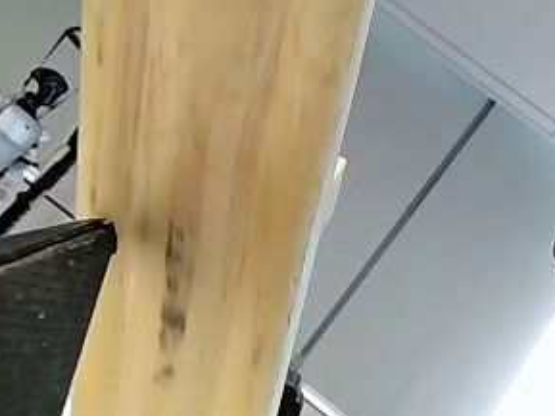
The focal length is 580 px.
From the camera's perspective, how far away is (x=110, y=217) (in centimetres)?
11.2

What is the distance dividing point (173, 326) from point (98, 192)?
0.028 m

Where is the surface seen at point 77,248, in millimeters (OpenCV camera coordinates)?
(-28, 6, 88)

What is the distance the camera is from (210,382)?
111 mm

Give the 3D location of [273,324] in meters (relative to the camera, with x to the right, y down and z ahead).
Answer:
(0.000, 0.021, 0.105)

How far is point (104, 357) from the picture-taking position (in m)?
0.116

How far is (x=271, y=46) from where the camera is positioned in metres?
0.090

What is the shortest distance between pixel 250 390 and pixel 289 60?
0.061 m

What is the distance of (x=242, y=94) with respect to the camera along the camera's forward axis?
9.4 centimetres

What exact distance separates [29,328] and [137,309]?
3.0 cm

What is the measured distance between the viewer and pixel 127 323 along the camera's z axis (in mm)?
110

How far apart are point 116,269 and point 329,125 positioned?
0.150 feet

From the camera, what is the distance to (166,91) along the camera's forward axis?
0.098 meters

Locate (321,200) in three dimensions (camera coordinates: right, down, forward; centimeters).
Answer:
(0.8, -0.1, 10.1)

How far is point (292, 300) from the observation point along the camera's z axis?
0.344ft

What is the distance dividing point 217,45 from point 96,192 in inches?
1.45

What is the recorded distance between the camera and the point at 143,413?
0.122m
